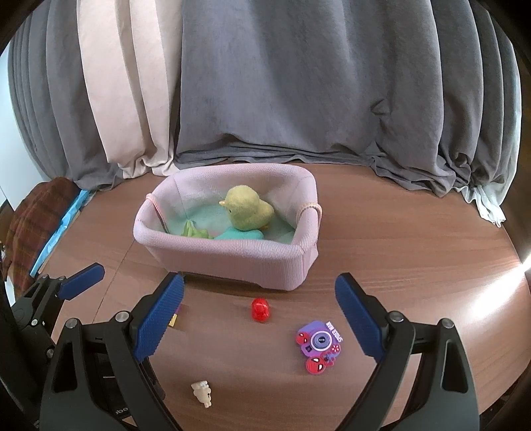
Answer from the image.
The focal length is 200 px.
Input: Does the yellow-green plush chick stretch wider than 0.03 m?
Output: Yes
Input: Estimate depth: the yellow-green plush chick.
Output: 0.262 m
